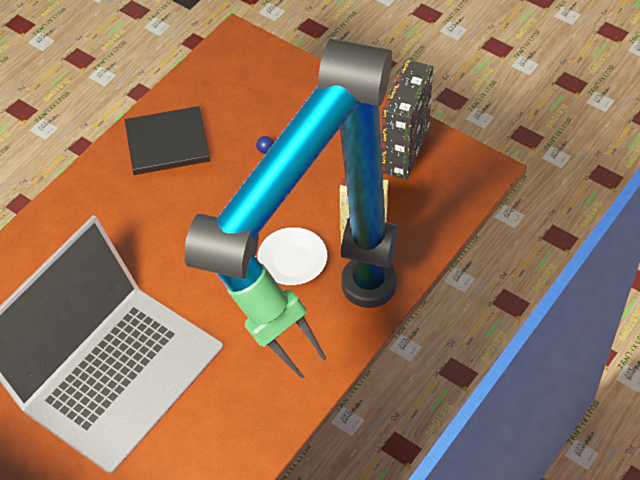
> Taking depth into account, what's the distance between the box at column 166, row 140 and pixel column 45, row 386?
0.64 m
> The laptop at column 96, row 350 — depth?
2.44 m
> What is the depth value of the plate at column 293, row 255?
2.57 m
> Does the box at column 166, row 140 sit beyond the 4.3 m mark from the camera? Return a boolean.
False
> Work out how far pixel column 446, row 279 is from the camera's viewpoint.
3.46 m
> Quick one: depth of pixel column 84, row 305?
2.42 m
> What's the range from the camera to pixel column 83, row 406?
2.37 m
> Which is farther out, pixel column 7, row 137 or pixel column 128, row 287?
Pixel column 7, row 137
